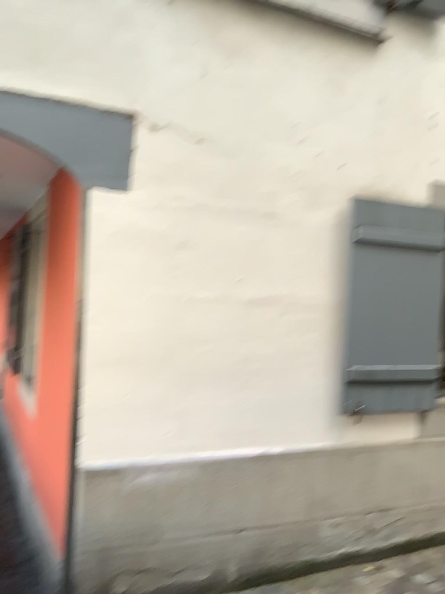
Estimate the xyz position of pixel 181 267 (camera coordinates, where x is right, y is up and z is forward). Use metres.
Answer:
(-0.21, 0.14, 2.76)

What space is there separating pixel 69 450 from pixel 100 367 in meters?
0.39

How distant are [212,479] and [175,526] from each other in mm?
278

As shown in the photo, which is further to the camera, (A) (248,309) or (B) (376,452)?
(B) (376,452)

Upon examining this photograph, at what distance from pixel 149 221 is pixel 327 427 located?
59.3 inches

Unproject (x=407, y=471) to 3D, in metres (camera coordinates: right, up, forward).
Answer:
(1.11, -1.05, 3.36)

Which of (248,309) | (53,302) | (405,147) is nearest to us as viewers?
(53,302)

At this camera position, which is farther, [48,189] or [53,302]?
[48,189]

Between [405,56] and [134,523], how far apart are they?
3.01 m

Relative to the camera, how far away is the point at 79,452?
2.54 m

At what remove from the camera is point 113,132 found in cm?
263

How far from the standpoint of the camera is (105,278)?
103 inches

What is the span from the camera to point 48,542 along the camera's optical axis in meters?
2.97

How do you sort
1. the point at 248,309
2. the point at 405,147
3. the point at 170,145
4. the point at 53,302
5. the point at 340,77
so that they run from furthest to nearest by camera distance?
the point at 405,147 > the point at 340,77 > the point at 248,309 > the point at 170,145 > the point at 53,302

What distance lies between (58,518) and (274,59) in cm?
252

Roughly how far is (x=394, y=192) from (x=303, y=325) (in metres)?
1.00

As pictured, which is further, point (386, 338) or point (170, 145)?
point (386, 338)

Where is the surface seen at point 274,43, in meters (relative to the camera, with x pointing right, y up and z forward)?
(0.28, 1.35, 2.95)

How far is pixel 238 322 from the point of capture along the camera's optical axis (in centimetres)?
290

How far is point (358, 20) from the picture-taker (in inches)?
123

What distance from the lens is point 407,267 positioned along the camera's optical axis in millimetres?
3278

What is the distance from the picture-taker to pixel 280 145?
2.98 m

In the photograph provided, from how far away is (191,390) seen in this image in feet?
9.13
